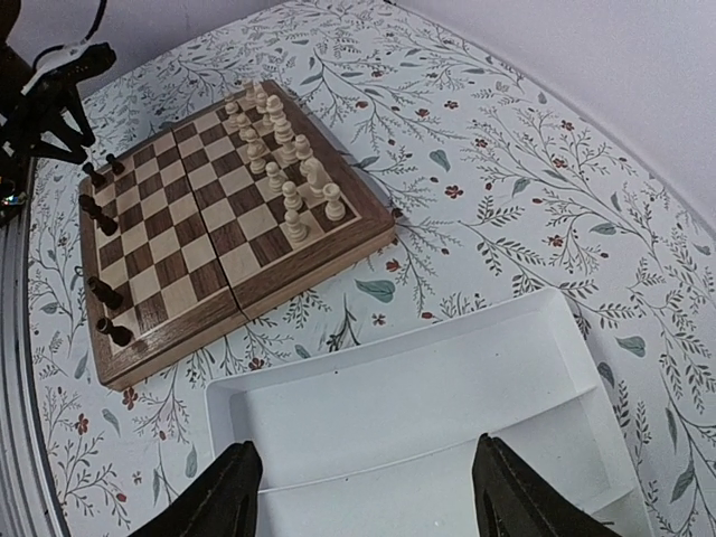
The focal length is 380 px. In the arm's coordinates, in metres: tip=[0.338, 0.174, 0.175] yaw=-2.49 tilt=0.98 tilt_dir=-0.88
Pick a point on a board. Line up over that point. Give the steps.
Board: pixel (191, 270)
Spot straight below the gripper: (381, 466)
Gap right in the image ≈ -0.153 m
Gap up in the image ≈ 0.151 m
Image right, in the arm's axes = (cos(yaw), sin(yaw)) = (cos(-2.49), sin(-2.49)) = (-0.795, -0.606)
Image up, in the arm's axes = (-sin(yaw), cos(yaw)) = (0.606, -0.795)
Move = gap right × image right + gap up × image up = -0.153 × (-0.795, -0.606) + 0.151 × (0.606, -0.795) = (0.213, -0.027) m
Target = tip + move = (0.338, 0.174) + (0.213, -0.027) = (0.551, 0.147) m
Distance to move = √(0.213² + (-0.027)²) = 0.215 m
Lined up already (within 0.02 m)? 0.215 ≥ 0.02, so no
